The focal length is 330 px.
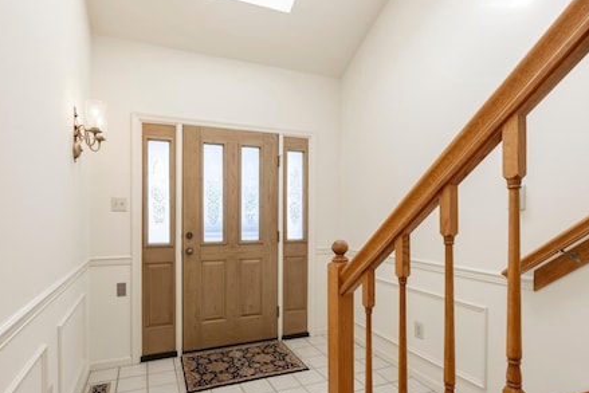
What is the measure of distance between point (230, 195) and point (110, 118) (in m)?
1.16

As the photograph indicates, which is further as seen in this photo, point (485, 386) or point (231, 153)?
point (231, 153)

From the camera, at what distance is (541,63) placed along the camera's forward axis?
65 centimetres

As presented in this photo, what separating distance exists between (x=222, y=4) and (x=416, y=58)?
1.61 meters

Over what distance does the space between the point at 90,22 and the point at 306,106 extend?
1.95 meters

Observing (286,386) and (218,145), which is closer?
(286,386)

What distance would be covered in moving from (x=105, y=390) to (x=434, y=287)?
2.43m

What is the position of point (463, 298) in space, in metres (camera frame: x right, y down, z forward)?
(1.07, 0.65, 2.08)

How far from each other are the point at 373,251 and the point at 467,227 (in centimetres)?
139

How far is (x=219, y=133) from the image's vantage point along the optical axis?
3081mm

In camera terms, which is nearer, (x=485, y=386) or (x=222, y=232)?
(x=485, y=386)

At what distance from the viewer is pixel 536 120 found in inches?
70.6

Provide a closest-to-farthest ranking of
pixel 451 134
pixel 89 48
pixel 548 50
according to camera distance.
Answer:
1. pixel 548 50
2. pixel 451 134
3. pixel 89 48

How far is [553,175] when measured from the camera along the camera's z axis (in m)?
1.70

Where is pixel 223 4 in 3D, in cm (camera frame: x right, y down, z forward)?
(-58, -155, 278)

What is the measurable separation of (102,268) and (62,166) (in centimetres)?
121

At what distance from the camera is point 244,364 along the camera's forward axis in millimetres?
2666

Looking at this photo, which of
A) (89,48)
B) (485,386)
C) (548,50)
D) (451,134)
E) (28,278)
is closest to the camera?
(548,50)

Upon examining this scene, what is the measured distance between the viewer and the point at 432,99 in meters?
2.43

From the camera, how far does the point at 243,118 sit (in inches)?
126

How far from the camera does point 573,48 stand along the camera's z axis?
60 cm

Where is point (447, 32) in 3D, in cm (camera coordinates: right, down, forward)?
(104, -111, 235)

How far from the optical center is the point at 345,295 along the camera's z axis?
1174mm
